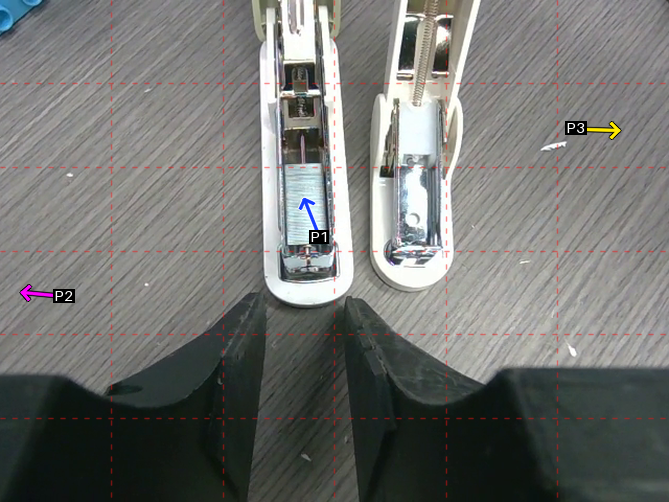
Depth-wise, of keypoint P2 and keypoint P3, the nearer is keypoint P2.
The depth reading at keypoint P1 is 138mm.
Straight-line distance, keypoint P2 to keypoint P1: 104mm.
